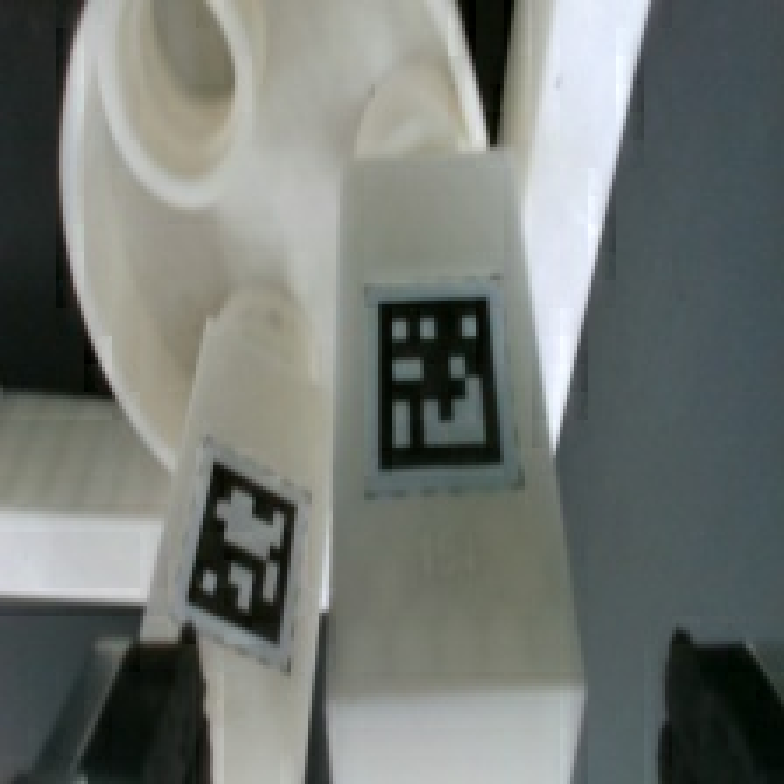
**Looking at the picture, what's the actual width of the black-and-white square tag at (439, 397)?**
2.4 cm

